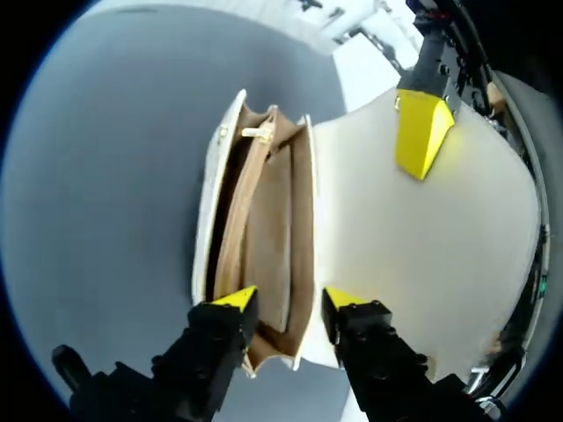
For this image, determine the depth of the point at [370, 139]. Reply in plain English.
I'd say 0.103 metres.
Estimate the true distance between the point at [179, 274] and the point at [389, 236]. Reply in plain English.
Best guess: 0.202 metres.
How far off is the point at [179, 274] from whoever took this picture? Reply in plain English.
I'd say 0.174 metres.
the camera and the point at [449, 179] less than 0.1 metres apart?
Yes.
